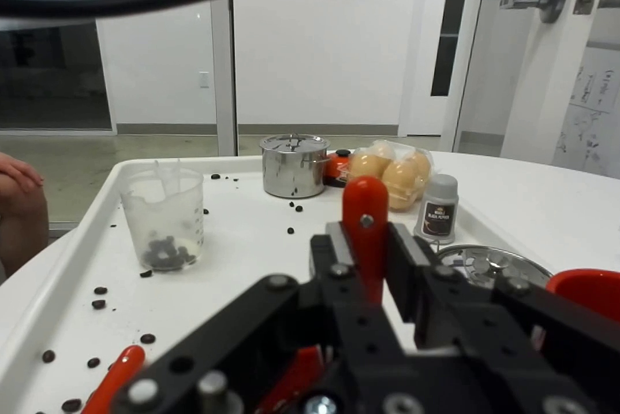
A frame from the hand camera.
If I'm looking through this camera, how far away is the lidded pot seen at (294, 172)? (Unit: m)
0.551 m
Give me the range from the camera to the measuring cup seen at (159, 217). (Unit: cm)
38.2 cm
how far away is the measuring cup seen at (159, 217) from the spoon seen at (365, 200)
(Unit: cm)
26.2 cm
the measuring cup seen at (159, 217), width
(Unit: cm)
7.1 cm
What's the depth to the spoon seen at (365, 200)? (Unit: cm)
16.3 cm
